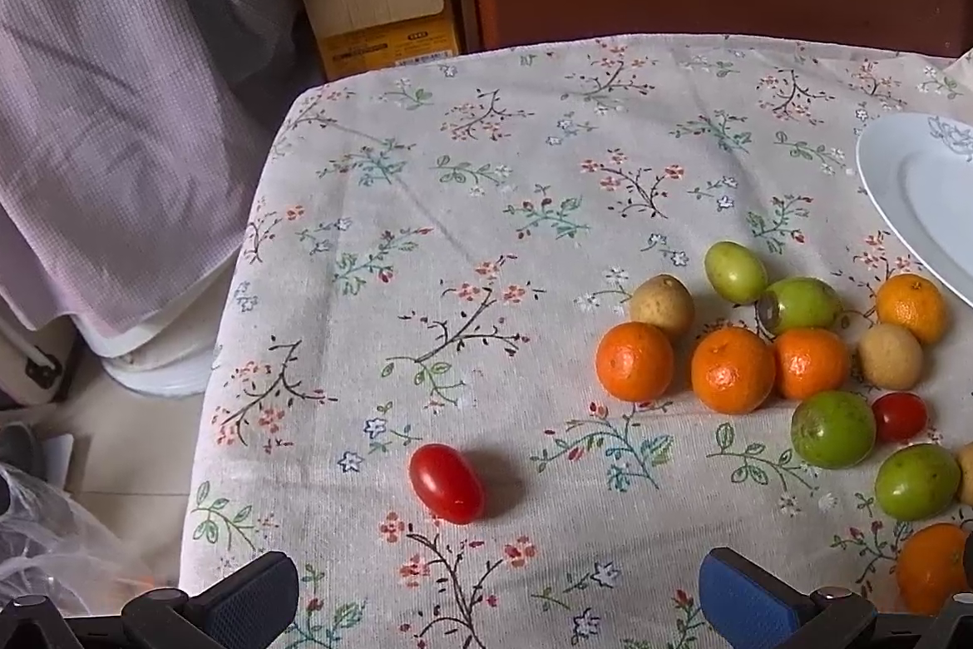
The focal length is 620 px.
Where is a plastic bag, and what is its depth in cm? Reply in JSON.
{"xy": [39, 517], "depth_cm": 43.5}
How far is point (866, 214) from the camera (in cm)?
28.4
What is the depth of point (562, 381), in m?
0.243
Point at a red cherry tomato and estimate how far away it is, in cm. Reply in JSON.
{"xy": [446, 483], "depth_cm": 20.4}
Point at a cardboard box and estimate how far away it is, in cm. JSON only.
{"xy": [381, 10], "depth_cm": 44.9}
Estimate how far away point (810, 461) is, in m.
0.204
